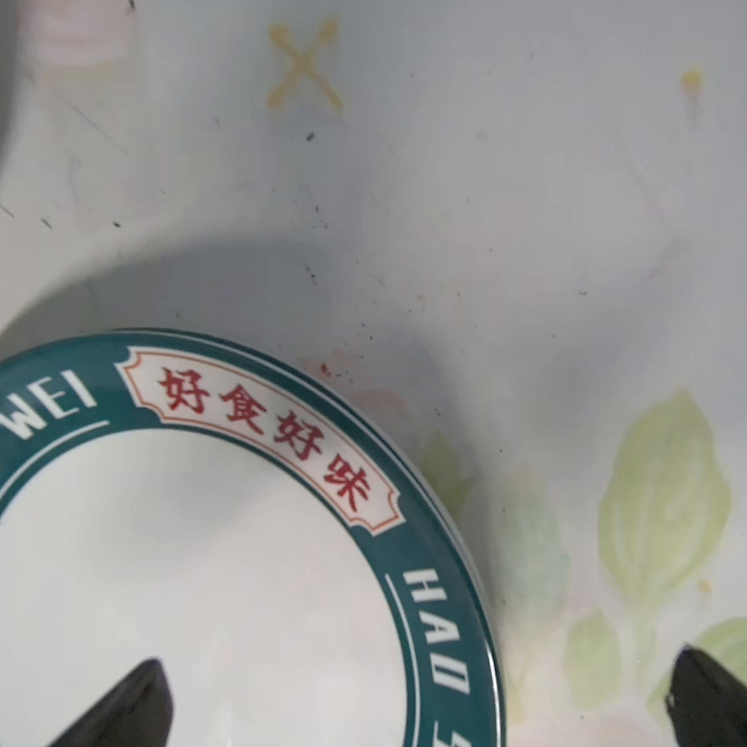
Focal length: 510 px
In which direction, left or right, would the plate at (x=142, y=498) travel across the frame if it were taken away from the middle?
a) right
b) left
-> b
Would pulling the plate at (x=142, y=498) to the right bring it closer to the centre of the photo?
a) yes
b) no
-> a
